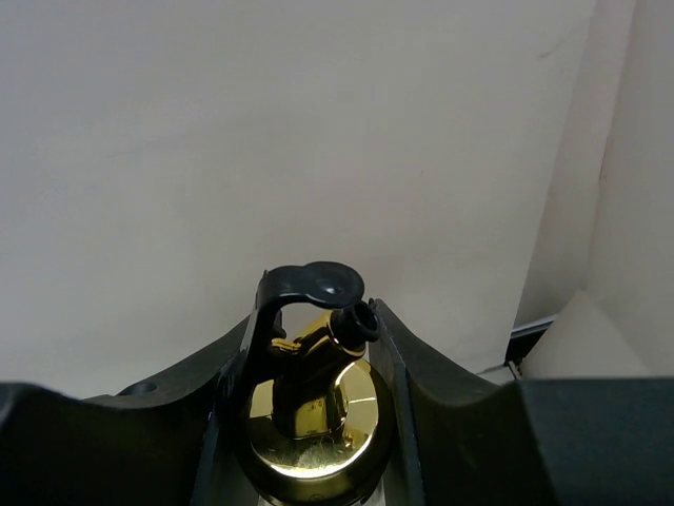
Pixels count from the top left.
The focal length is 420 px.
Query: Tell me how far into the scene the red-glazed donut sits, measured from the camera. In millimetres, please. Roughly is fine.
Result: no red-glazed donut in this image
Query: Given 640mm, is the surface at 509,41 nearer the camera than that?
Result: yep
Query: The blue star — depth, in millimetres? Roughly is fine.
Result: no blue star in view
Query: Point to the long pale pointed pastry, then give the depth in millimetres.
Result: not in frame
